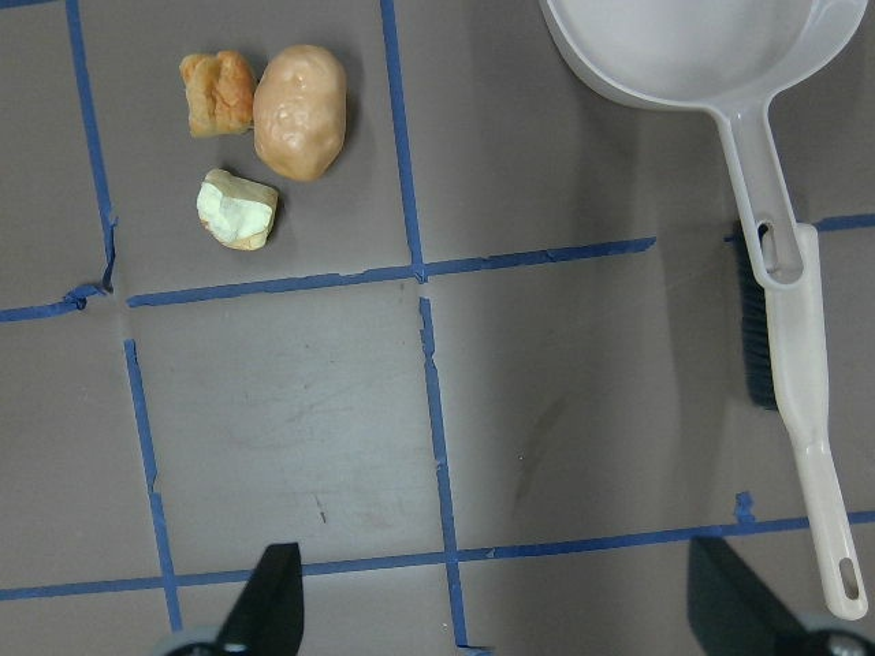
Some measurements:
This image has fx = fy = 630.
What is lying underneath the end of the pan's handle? A brush with dark bristles
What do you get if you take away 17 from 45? 28
What's the forward offset of the spot at (298, 112) from the fingertips along the tool axis? Reply in plain English. 0.291m more.
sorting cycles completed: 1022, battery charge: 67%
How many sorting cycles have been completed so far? 1022 cycles
Compute the x-y correction (tool frame, no approach) needed to point the gripper at the spot at (298, 112). Reply in plain English. You'd go 0.112m left and 0.174m up.
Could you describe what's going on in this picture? A gray surface is marked into a grid with strips of blue tape, seen from above. Three small food-like pieces sit at the upper left, while a white pan and a white-handled brush lie on the right. Two dark gripper fingers show at the bottom edge.
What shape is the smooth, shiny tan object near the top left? It is a rounded, lumpy oval.
